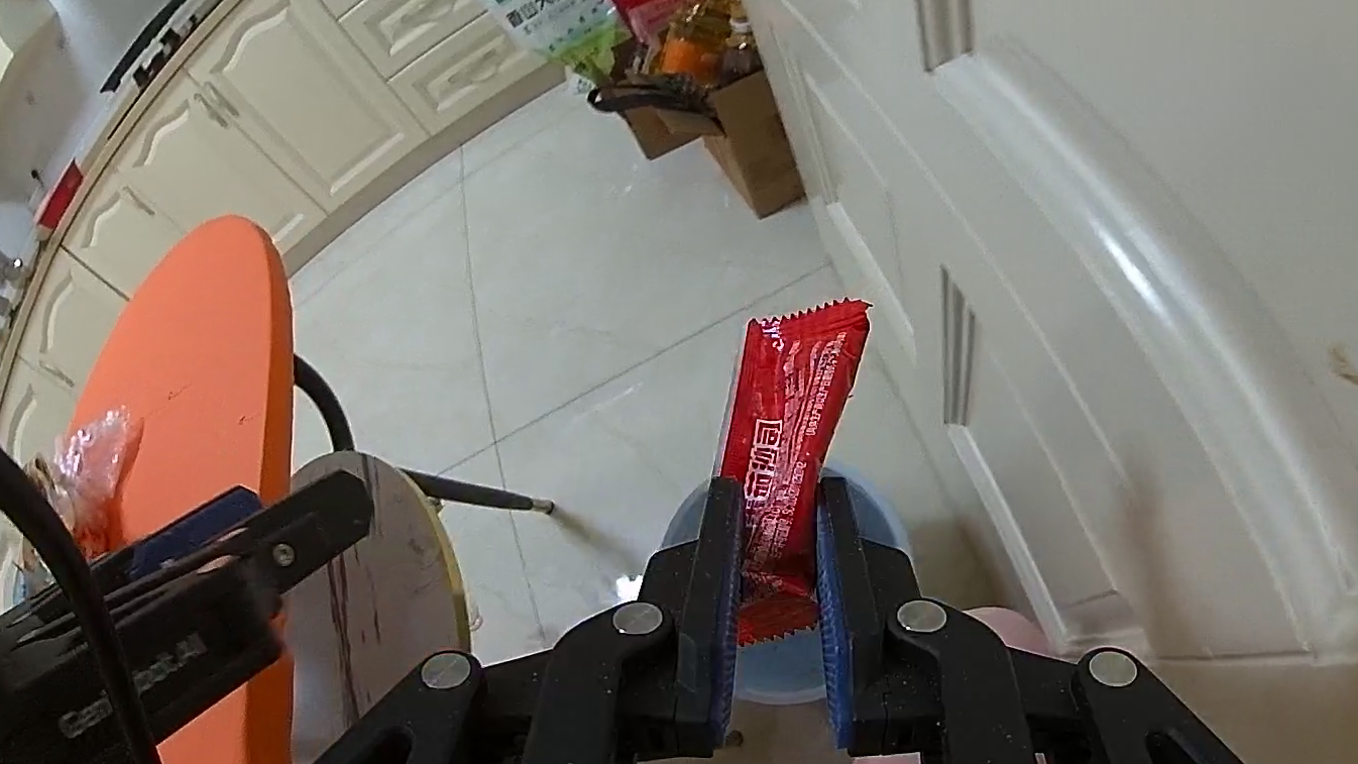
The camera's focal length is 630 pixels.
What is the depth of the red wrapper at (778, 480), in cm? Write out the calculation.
True span ≈ 7.1 cm
Endpoints: (750, 642), (809, 310)
Span in pixels = sqrt((809 - 750)^2 + (642 - 310)^2) = 337 px
Depth = focal length * true span / span in pixels = 630 * 7.1 / 337 = 13.3 cm
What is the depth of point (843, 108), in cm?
41.9
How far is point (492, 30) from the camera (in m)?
1.290
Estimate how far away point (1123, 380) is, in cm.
19.1
